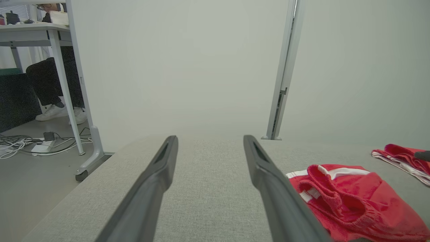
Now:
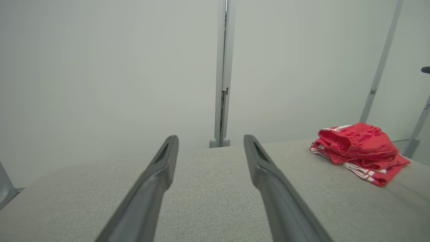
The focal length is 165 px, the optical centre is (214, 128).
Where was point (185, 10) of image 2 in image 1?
[255, 15]
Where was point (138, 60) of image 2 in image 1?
[210, 58]
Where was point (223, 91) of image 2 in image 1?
[281, 91]
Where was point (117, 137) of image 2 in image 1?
[183, 123]
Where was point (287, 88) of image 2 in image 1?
[352, 93]
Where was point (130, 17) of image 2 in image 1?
[209, 23]
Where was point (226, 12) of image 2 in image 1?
[294, 16]
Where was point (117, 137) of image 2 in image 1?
[183, 122]
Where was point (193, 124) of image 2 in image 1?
[248, 119]
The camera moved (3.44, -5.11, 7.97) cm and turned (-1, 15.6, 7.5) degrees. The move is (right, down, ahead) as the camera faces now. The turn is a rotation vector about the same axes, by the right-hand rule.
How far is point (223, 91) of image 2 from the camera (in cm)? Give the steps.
In image 1: (281, 91)
Lens distortion: small
Corrected for the turn = (281, 91) rotated by (1, -15.6, -7.5) degrees = (228, 85)
Disparity in y = 85 - 91 = -6 px, too small to triangulate
Estimated depth ≈ 78.6 cm
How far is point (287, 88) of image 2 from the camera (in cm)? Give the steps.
In image 1: (352, 93)
Lens distortion: too large to triangulate
Estimated depth ≈ 86.4 cm
